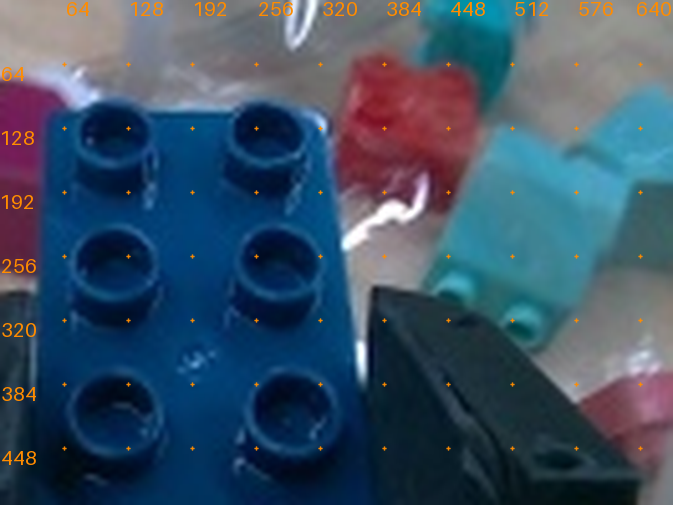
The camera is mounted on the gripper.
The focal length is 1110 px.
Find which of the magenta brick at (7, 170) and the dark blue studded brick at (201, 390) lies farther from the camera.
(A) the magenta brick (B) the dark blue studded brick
A
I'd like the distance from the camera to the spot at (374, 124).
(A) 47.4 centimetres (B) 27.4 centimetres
B
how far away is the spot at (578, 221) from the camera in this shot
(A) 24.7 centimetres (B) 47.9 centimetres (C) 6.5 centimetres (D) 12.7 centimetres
A
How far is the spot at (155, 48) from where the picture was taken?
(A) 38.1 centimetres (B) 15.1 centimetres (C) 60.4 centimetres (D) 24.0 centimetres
D
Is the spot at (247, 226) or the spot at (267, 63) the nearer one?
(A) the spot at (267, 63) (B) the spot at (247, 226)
B
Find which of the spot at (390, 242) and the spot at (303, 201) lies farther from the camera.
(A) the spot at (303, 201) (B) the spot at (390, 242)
B
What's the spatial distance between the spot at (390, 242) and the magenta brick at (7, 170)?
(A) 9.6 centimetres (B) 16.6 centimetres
A
